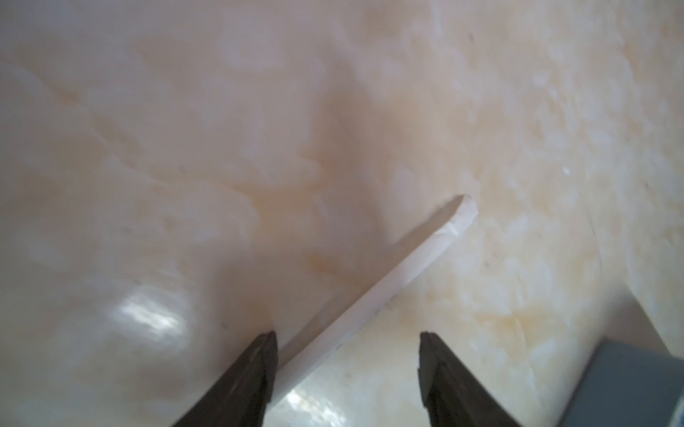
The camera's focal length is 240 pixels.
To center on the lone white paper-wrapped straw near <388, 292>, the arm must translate right.
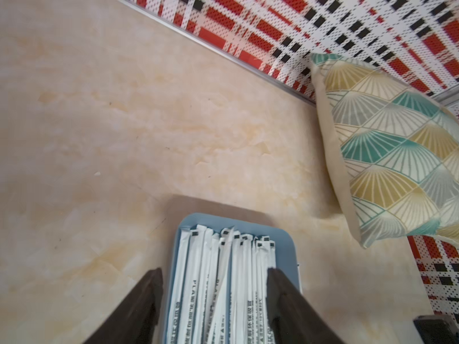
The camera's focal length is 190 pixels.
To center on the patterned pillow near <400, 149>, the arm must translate right.
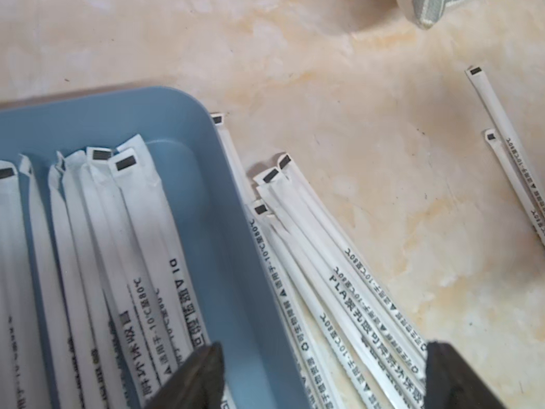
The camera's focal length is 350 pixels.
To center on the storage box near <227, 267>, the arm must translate left.
